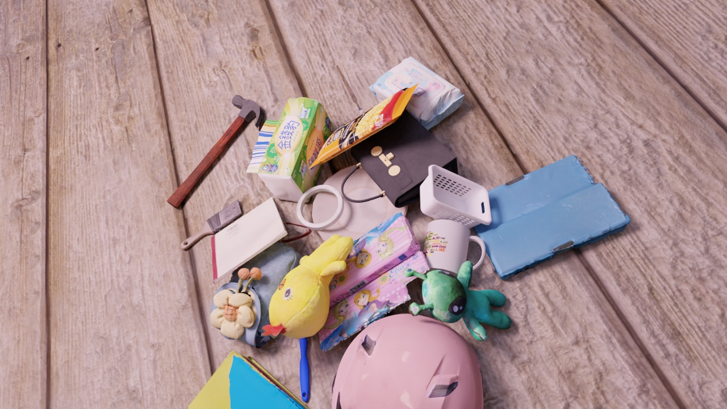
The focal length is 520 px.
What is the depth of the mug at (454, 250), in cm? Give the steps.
Edge pixels: (424, 248), (485, 248)
True size ≈ 10.5 cm
Size in pixels = 485 − 424 = 61 px
Depth = focal length × true size / size in pixels = 520 × 10.5 / 61 = 89.5 cm
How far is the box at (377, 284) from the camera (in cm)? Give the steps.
Edge pixels: (318, 336), (428, 265)
True size ≈ 22.1 cm
Size in pixels = √((428 − 318)² + (336 − 265)²) = 131 px
Depth = focal length × true size / size in pixels = 520 × 22.1 / 131 = 87.7 cm
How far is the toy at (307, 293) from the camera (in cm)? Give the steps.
Edge pixels: (332, 235), (294, 338)
True size ≈ 18.0 cm
Size in pixels = √((332 − 294)² + (338 − 235)²) = 110 px
Depth = focal length × true size / size in pixels = 520 × 18.0 / 110 = 85.1 cm
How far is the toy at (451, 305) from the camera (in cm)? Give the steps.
Edge pixels: (411, 303), (505, 303)
True size ≈ 14.6 cm
Size in pixels = 505 − 411 = 94 px
Depth = focal length × true size / size in pixels = 520 × 14.6 / 94 = 80.8 cm
